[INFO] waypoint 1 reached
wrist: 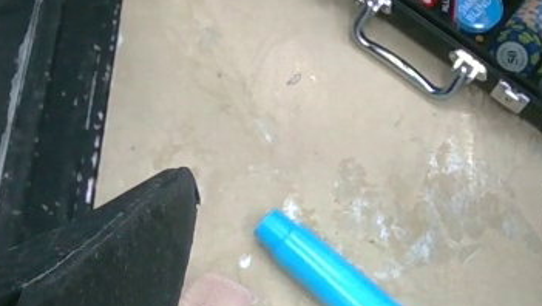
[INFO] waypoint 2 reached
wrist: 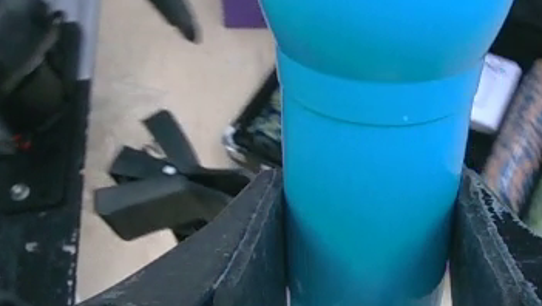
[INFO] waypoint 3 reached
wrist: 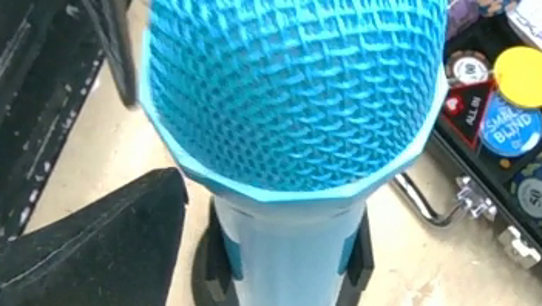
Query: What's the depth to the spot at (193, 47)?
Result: Around 0.088 meters.
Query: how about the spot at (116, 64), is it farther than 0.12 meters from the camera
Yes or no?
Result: Yes.
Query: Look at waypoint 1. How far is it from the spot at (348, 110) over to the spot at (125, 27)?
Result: Around 0.190 meters.
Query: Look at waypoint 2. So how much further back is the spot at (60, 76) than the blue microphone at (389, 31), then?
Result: Around 0.560 meters.
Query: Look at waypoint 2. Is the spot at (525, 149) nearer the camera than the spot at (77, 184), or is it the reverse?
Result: The spot at (525, 149).
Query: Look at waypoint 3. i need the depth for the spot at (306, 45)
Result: Around 0.083 meters.
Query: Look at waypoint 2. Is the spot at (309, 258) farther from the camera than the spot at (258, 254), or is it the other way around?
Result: The spot at (309, 258).
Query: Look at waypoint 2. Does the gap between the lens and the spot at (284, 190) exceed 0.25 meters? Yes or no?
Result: No.
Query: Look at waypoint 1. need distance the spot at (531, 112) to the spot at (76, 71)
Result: Around 0.360 meters.
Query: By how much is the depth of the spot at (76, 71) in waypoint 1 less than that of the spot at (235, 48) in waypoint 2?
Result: 0.123 meters.
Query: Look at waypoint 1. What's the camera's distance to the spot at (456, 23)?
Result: Around 0.552 meters.
